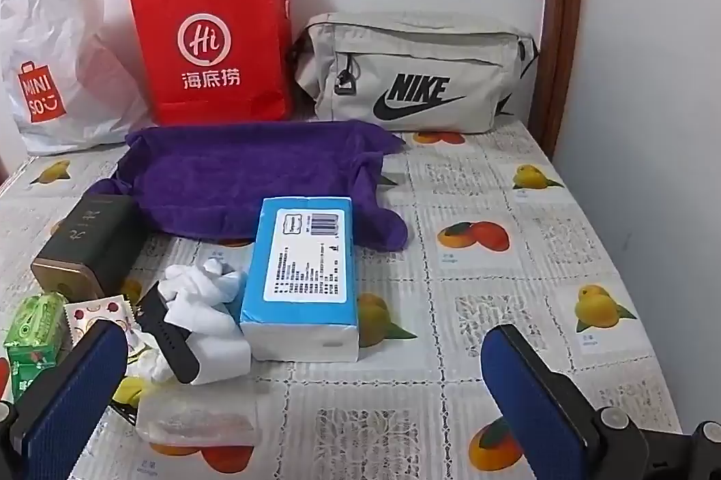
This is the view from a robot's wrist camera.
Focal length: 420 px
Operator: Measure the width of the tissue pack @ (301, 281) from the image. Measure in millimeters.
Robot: I'd estimate 87 mm.
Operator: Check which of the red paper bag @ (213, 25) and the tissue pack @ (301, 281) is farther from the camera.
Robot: Farther: the red paper bag
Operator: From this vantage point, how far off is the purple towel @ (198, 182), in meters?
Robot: Approximately 0.554 m.
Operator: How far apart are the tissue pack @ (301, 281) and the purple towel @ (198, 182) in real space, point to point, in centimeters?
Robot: Roughly 27.7 cm.
